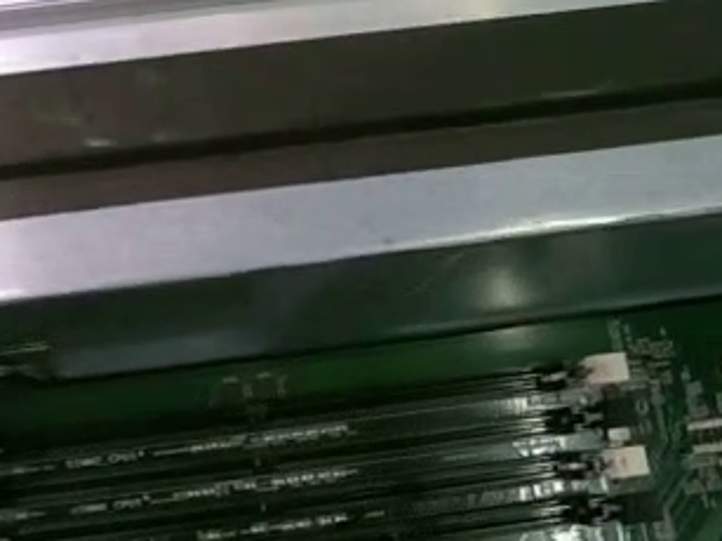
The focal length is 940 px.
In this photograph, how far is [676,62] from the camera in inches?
3.26

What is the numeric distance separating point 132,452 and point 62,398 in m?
0.021

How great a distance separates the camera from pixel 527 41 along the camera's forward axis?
8.1 cm

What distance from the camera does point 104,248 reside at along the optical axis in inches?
2.87

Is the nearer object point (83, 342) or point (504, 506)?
point (83, 342)

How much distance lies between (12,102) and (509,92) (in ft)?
0.133

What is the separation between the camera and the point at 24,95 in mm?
72

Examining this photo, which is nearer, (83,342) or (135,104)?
(135,104)

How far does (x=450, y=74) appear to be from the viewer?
3.11 inches

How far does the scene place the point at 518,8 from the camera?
0.899 ft

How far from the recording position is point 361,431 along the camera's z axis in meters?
0.223

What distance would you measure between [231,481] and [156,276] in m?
0.151

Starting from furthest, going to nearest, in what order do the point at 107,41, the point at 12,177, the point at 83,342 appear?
the point at 107,41 > the point at 83,342 > the point at 12,177

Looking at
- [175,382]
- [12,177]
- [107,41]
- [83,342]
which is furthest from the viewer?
[107,41]

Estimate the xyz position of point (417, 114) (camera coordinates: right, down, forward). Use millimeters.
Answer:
(4, -13, 78)

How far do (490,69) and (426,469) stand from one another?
6.20 inches

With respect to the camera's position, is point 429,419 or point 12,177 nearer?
point 12,177

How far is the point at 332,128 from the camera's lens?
3.03 inches

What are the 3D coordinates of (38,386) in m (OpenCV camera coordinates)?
(-0.076, 0.028, 0.213)

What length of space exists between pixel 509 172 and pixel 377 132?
0.011 meters

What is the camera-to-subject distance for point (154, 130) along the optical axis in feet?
0.243

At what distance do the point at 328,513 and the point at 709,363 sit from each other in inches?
3.99

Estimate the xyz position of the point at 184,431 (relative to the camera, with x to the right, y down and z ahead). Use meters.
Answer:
(-0.042, 0.038, 0.217)
